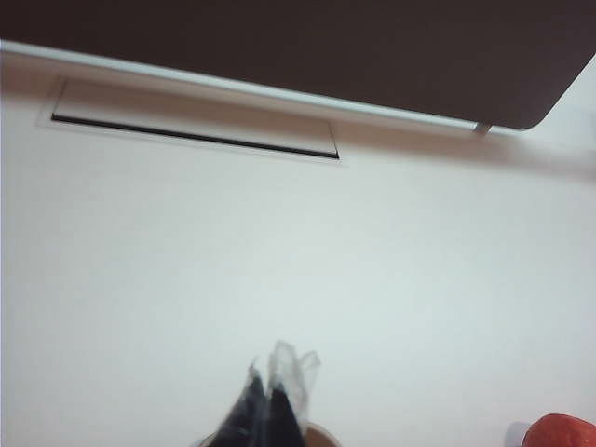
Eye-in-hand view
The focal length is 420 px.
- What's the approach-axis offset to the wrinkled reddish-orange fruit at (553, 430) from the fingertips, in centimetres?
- 15.9 centimetres
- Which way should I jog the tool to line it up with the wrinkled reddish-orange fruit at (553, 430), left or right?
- Right
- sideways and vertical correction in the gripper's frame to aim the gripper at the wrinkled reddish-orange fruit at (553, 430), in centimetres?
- Right: 21.1 centimetres; down: 23.6 centimetres
